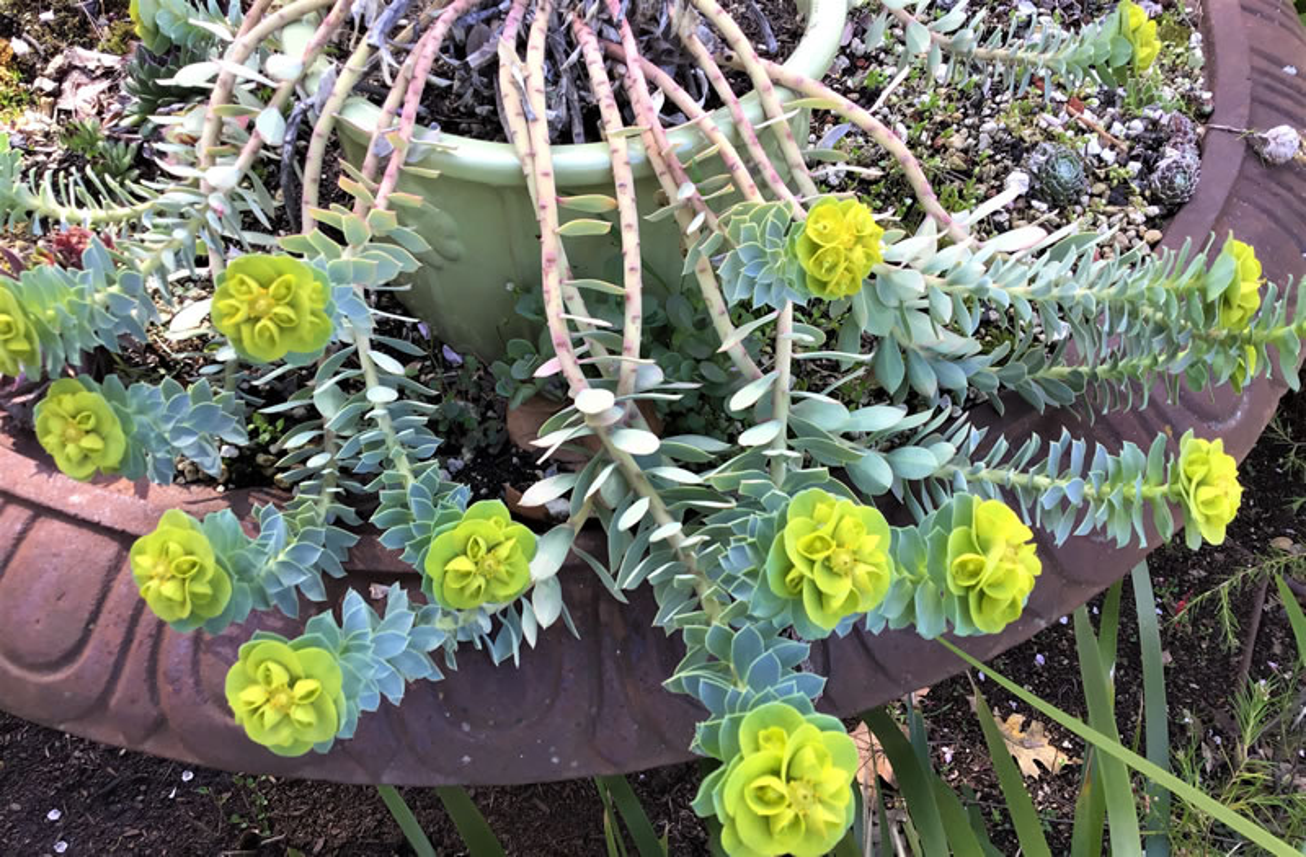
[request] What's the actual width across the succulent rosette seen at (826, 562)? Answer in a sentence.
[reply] From the image, the width of the succulent rosette seen at (826, 562) is estimated at 5 centimetres.
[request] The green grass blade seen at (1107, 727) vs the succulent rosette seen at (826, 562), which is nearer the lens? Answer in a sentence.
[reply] Checking the green grass blade seen at (1107, 727) against the succulent rosette seen at (826, 562), the one with less depth is the succulent rosette.
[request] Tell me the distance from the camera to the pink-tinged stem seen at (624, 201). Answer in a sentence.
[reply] The pink-tinged stem seen at (624, 201) lies at roughly 66 centimetres from the camera.
